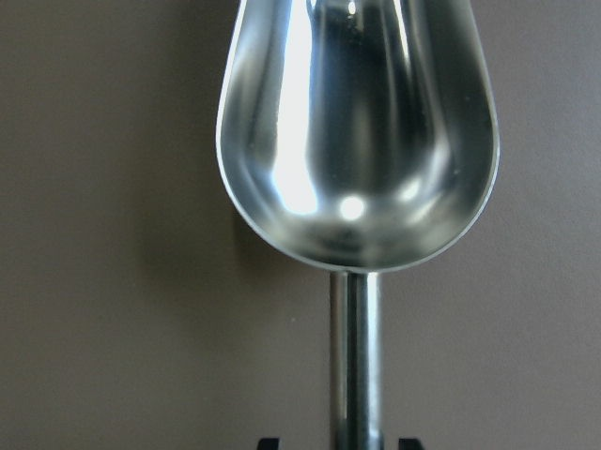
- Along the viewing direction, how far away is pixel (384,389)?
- 7.5 in.
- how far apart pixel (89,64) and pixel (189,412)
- 6.2 in.
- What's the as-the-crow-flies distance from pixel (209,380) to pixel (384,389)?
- 3.0 in.
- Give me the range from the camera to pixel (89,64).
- 7.4 in.
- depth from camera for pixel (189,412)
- 7.6 in.
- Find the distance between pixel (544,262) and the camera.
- 7.4 in.
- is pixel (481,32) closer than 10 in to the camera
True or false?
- True.
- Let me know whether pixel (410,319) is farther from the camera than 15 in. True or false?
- False.
